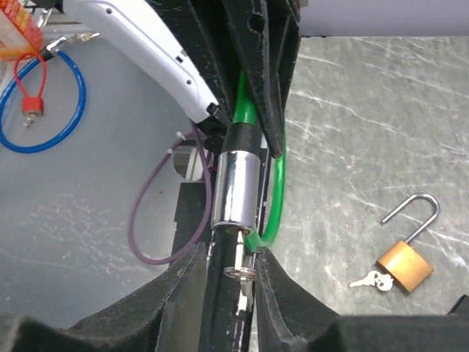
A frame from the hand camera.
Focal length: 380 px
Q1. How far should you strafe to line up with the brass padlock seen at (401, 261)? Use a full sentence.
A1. With respect to the gripper tips, the lateral displacement of the brass padlock seen at (401, 261) is 21 centimetres to the right.

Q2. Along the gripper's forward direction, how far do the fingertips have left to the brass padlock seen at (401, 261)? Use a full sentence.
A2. The along-axis distance from the fingertips to the brass padlock seen at (401, 261) works out to 18 centimetres.

